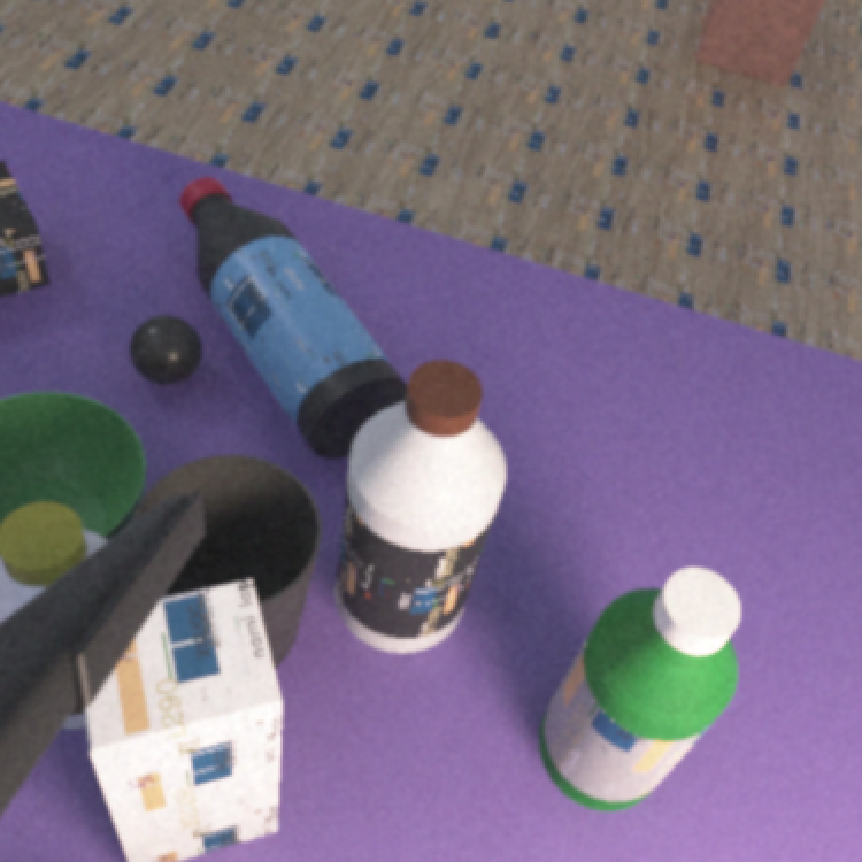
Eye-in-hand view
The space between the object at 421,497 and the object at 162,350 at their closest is 139 mm.
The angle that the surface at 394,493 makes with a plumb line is 32°.
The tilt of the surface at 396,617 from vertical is 0°.
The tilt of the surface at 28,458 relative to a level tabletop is 49°.
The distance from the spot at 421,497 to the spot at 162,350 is 219 mm.
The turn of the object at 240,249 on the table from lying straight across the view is 57°.
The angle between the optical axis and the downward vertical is 38°.
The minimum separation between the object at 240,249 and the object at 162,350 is 18 mm.
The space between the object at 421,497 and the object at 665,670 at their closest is 62 mm.
